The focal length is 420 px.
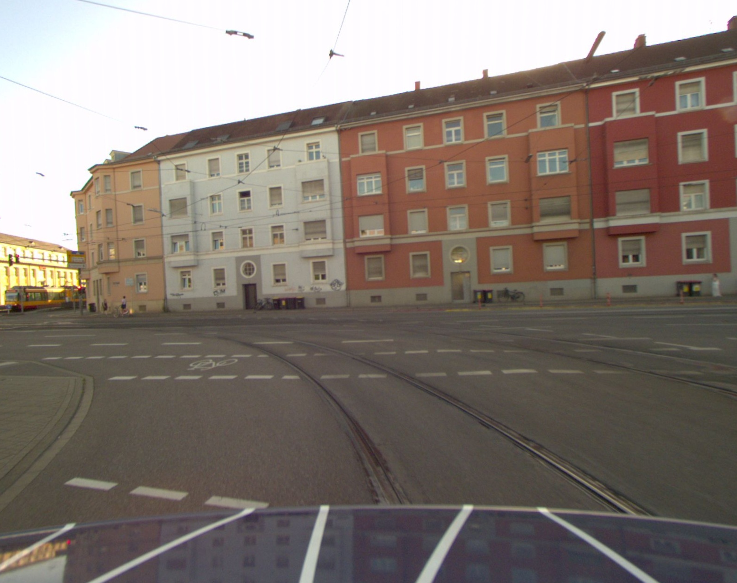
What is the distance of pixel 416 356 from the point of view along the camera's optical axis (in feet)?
31.7

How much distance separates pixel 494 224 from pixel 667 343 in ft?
79.1

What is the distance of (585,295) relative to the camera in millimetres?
31916

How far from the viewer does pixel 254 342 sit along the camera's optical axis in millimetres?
13598

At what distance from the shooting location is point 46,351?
13.3 metres

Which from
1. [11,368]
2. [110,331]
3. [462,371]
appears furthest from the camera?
[110,331]

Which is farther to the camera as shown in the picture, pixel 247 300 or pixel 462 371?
pixel 247 300

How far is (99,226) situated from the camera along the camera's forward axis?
40827mm

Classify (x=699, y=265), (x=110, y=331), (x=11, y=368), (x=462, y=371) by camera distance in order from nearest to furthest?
(x=462, y=371)
(x=11, y=368)
(x=110, y=331)
(x=699, y=265)

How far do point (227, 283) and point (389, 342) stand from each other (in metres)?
29.0

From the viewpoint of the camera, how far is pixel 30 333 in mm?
20913

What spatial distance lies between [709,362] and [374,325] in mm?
11314

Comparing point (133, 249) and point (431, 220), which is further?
point (133, 249)

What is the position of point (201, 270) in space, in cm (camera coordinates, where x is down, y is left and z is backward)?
(-197, 1577, -3819)

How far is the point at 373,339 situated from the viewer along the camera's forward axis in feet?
42.2

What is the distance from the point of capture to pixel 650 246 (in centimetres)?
3110

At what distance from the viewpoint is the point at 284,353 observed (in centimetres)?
1105

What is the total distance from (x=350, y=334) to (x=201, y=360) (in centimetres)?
574

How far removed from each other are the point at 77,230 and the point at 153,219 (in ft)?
61.9

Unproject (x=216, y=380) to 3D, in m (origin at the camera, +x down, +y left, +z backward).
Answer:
(1.72, 2.98, -7.91)

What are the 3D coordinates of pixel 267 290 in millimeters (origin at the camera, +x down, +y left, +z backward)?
(-117, 9221, -36900)

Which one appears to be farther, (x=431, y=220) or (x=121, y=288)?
(x=121, y=288)

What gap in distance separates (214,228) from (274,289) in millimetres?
8132
